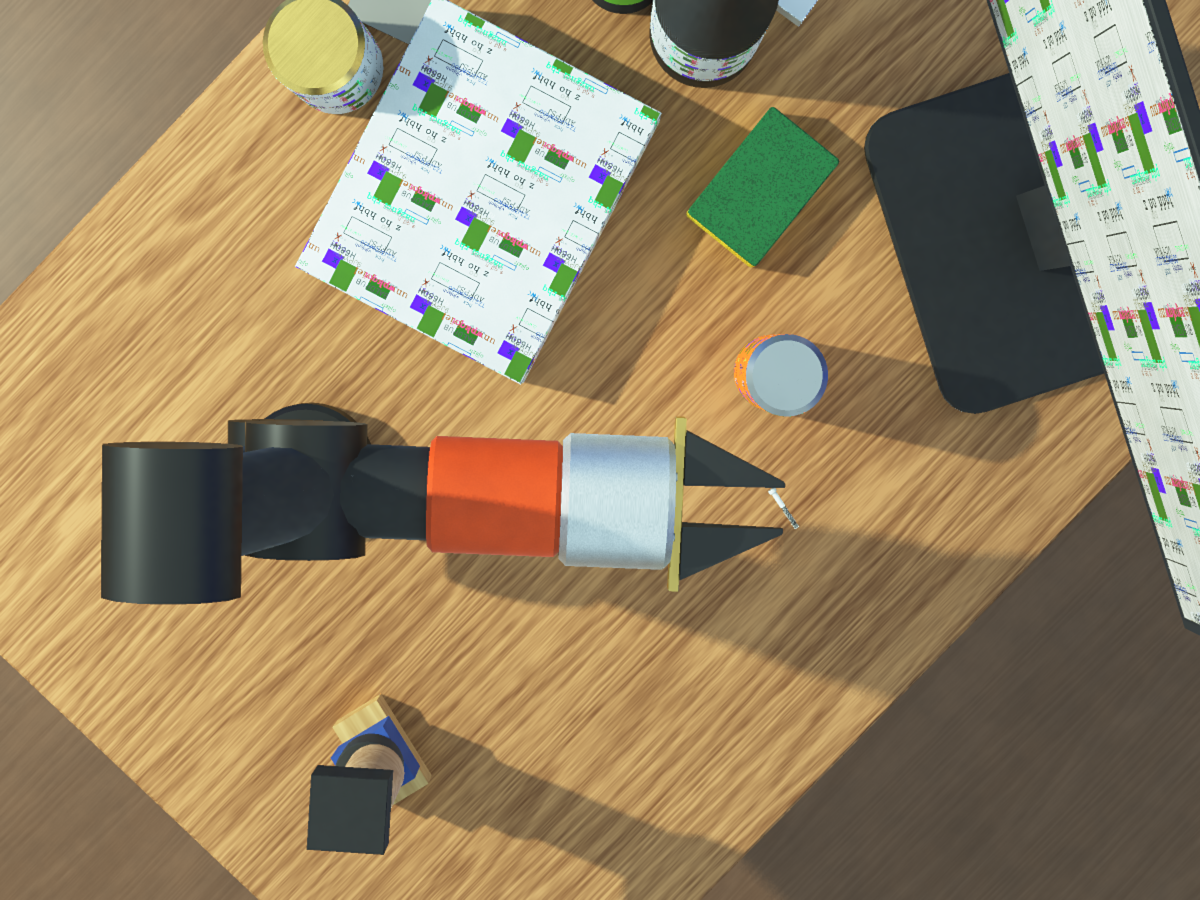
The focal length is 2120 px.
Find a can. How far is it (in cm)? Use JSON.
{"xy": [323, 54], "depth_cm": 136.0}
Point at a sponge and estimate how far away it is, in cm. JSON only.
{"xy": [762, 187], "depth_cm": 145.0}
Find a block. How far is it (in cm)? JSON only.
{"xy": [349, 809], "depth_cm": 129.2}
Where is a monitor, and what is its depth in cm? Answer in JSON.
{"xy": [1085, 218], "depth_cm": 125.7}
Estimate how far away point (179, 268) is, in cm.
148.9
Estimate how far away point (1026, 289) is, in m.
1.48
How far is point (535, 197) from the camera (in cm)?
142.4
